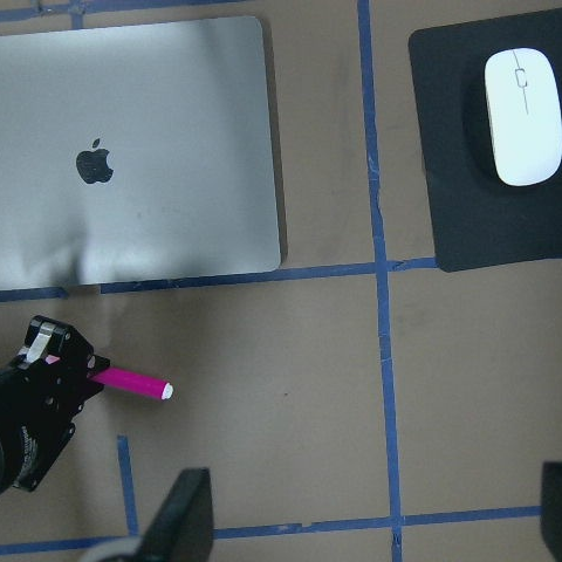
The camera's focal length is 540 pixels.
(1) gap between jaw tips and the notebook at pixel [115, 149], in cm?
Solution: About 40.2cm
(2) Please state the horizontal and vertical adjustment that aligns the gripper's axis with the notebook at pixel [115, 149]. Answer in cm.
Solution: Left 19.9cm; up 13.6cm
